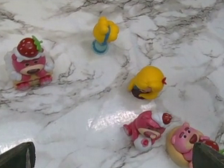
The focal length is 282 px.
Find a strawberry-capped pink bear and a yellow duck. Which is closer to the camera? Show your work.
Strawberry-capped pink bear: at (29, 64), depth ≈ 30.9 cm
Yellow duck: at (104, 33), depth ≈ 34.5 cm
Compare the depths: 30.9 < 34.5
Answer: strawberry-capped pink bear
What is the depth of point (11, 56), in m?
0.315
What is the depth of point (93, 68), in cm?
38.1
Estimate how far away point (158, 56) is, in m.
0.416
